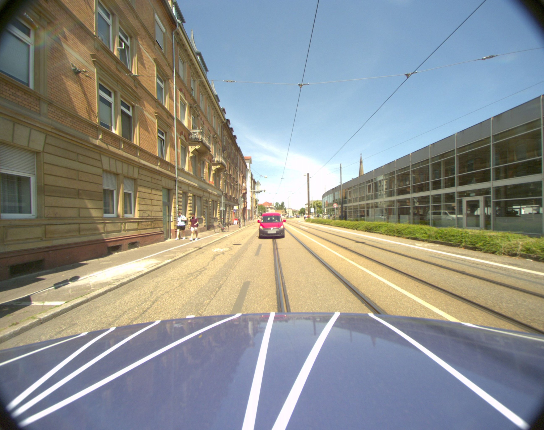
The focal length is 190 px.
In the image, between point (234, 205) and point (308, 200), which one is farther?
point (308, 200)

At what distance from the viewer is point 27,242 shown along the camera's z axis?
5093 mm

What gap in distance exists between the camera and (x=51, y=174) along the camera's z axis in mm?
5692

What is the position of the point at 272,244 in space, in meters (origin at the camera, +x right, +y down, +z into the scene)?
(-0.06, 1.59, 11.10)

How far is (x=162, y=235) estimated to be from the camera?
1139 cm

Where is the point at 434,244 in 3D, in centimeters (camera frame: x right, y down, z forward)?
(811, 139, 961)

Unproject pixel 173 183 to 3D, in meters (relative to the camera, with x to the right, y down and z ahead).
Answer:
(-6.70, -2.25, 12.83)

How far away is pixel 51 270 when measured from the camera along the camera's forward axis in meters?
5.60

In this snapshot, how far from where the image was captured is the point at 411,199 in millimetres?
17968

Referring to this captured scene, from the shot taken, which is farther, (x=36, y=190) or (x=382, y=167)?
(x=382, y=167)

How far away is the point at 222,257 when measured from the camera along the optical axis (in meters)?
7.87

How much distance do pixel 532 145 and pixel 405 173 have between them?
25.4 feet

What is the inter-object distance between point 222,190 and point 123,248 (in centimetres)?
1772

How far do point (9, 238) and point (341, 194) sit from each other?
35.8 metres

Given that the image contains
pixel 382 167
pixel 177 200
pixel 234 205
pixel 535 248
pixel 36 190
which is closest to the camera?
pixel 36 190

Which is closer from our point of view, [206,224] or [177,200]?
[177,200]

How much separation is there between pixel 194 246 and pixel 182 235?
256 centimetres

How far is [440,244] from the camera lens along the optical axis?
30.5ft

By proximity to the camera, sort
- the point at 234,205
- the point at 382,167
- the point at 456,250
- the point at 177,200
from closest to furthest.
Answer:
the point at 456,250 < the point at 177,200 < the point at 382,167 < the point at 234,205

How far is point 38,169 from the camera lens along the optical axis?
5.40 meters

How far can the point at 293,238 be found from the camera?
13.6 m

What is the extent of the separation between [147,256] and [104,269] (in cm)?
200

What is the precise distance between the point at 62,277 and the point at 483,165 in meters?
31.1
